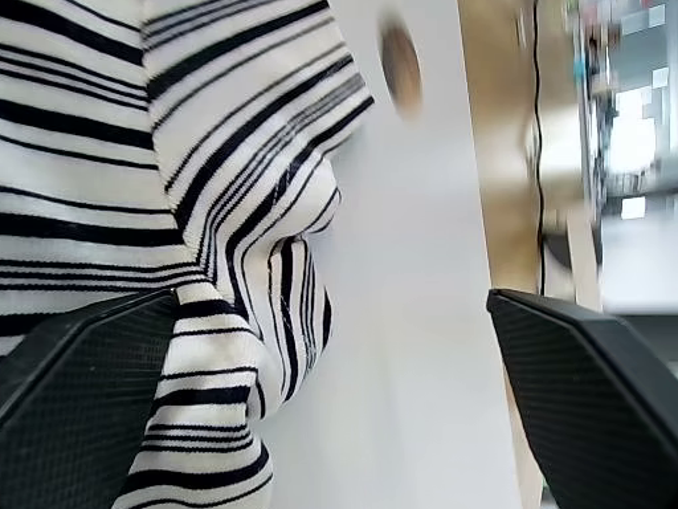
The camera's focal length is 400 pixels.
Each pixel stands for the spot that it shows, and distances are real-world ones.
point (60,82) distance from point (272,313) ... 3in.
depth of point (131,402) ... 3in.
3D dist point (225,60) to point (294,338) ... 3in.
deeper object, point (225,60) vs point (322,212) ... Point (322,212).
